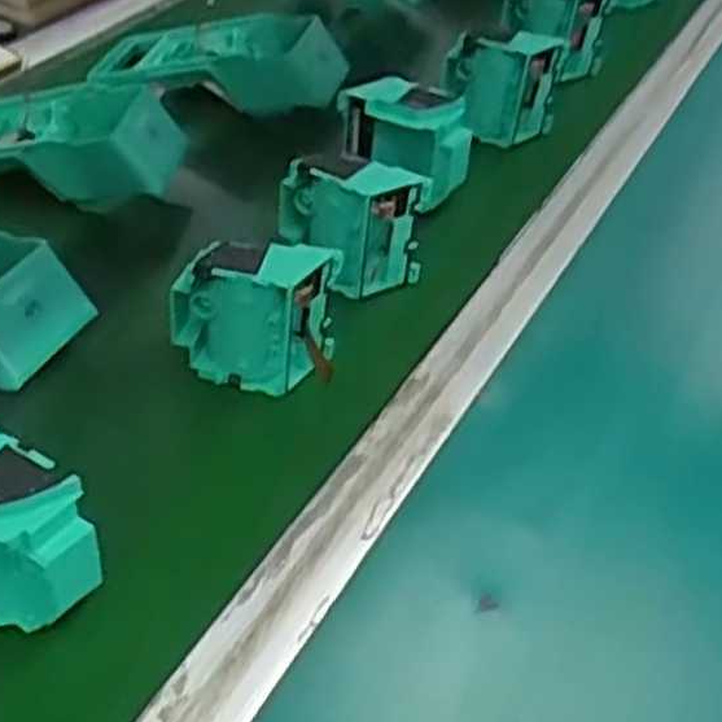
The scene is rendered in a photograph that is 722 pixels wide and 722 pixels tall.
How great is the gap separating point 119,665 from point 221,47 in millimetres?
552

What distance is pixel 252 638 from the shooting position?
16.35 inches

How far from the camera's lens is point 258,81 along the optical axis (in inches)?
29.67

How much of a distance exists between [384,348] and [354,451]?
24.7 cm

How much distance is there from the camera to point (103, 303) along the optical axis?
579mm

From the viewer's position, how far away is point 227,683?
1.311 ft

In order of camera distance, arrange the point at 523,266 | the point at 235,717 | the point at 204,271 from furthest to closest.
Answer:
1. the point at 523,266
2. the point at 204,271
3. the point at 235,717

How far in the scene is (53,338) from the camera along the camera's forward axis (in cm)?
52.3

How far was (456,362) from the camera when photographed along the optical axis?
0.570 meters

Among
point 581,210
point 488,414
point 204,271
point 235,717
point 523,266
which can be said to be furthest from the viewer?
point 581,210

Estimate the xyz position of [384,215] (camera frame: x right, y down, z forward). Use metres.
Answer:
(0.013, -0.082, 0.583)

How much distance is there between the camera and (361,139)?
2.246ft

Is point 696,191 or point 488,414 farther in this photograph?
point 696,191

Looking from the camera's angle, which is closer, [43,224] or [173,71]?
[43,224]

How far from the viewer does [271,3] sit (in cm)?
97.3

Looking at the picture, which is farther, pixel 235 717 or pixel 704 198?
pixel 704 198

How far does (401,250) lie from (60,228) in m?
0.229

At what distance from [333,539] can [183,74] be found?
442 millimetres

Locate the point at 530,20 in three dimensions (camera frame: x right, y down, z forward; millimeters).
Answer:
(140, -280, 862)

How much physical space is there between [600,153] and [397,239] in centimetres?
26.8

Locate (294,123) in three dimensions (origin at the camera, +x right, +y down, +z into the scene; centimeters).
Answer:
(-4.9, -17.3, 75.6)

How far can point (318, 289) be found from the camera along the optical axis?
0.526 meters

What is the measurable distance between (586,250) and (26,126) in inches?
15.24
